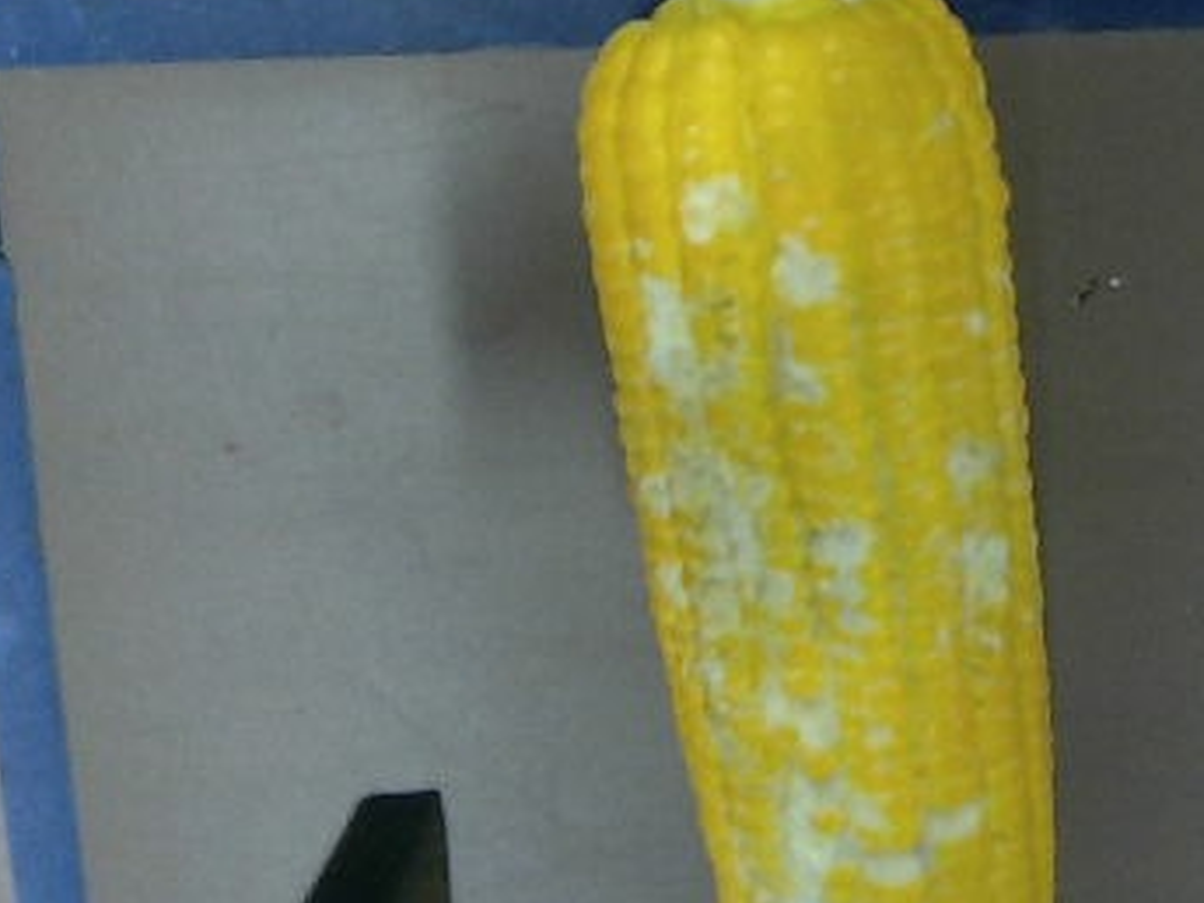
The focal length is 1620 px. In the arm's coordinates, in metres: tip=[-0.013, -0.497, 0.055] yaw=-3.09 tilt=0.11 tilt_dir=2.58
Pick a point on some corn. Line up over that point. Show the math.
Corn: pixel (782, 141)
Where the gripper would land: (890, 697)
Offset right in the picture ≈ -0.011 m
Offset up in the picture ≈ 0.066 m
Picture right, in the arm's axes = (cos(yaw), sin(yaw)) = (cos(-3.09), sin(-3.09)) = (-0.999, -0.052)
Picture up, in the arm's axes = (-sin(yaw), cos(yaw)) = (0.052, -0.999)
Move = offset right · picture right + offset up · picture up = -0.011 · (-0.999, -0.052) + 0.066 · (0.052, -0.999) = (0.014, -0.065) m
Goal = tip + move = (-0.013, -0.497) + (0.014, -0.065) = (0.001, -0.562) m
Length of the move = √(0.014² + (-0.065)²) = 0.066 m
Lined up already (within 0.02 m)? 0.066 ≥ 0.02, so no
